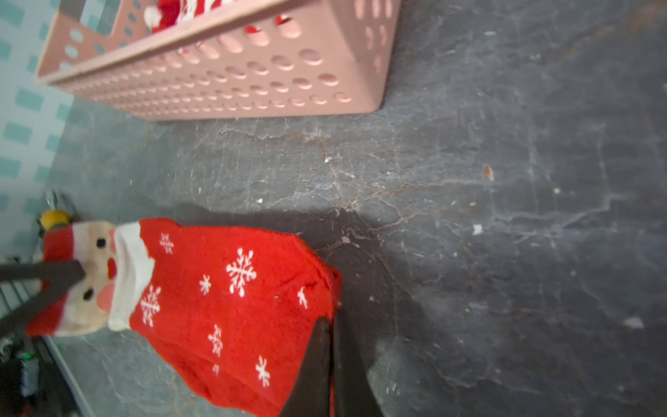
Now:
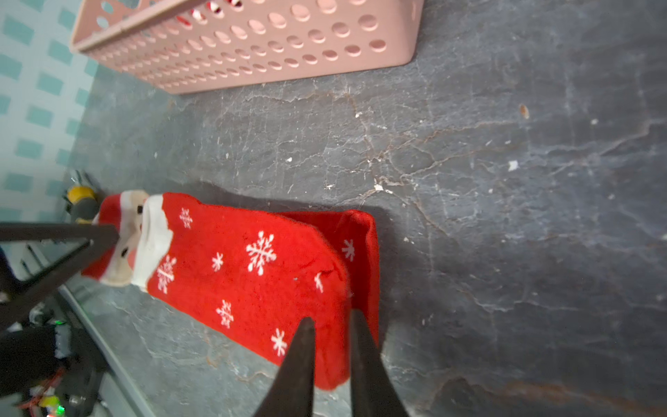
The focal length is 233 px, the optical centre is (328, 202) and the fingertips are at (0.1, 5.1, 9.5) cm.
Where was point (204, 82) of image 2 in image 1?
[177, 113]
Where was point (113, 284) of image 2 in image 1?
[74, 333]
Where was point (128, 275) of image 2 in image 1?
[98, 317]
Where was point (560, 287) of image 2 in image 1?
[523, 366]
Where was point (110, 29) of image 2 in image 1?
[75, 68]
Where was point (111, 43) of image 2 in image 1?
[82, 78]
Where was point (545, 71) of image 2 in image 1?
[509, 132]
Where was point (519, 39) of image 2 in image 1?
[484, 95]
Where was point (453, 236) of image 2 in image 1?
[418, 300]
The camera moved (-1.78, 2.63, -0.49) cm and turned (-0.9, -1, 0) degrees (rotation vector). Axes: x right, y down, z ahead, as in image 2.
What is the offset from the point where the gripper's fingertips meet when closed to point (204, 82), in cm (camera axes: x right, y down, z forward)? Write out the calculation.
Same point in image 1: (177, 113)
Lens distortion: small, but non-square pixels can throw off triangulation
Depth by eye ≈ 21.7 cm
Right of the camera ≈ -11.5 cm
Down from the camera ≈ -10.4 cm
From the fingertips = (right, down, depth) − fingertips = (-11.5, -10.4, 21.7) − (0.1, 5.1, 9.5) = (-11.6, -15.5, 12.2) cm
Is that point where the fingertips would close? no
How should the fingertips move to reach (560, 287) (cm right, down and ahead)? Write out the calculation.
Same point in image 1: (523, 366)
Lens distortion: small
Corrected for the turn = (523, 366) rotated by (0.9, 1, 0) degrees = (528, 363)
Shift in y = 363 − 287 = 76 px
Pixels from centre = 363 − 202 = 161 px
Depth = (focal length × move down − pixels from centre × move ahead) / shift = (233 × 2.63 − 161 × (-0.49)) / 76 = (612.79 − (-78.89)) / 76 = 691.68 / 76 = 9.1 cm
Right of the camera ≈ 9.1 cm
Down from the camera ≈ 3.1 cm
From the fingertips = (right, down, depth) − fingertips = (9.1, 3.1, 9.1) − (0.1, 5.1, 9.5) = (9.0, -2.0, -0.4) cm
Is that point where the fingertips would close? no
